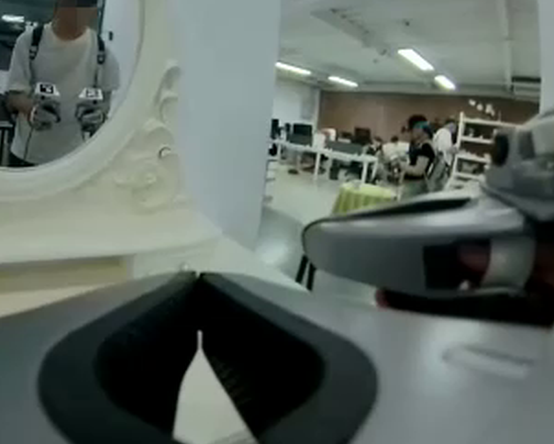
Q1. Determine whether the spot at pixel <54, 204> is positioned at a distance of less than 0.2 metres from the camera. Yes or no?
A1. no

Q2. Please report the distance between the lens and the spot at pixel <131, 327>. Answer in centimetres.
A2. 7.2 centimetres

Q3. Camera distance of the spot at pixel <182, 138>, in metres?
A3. 0.576 metres

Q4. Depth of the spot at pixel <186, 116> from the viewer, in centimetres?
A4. 56.5 centimetres

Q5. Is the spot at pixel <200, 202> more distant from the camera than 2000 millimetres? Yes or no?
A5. no

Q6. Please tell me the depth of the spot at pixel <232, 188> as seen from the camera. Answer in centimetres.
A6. 76.6 centimetres

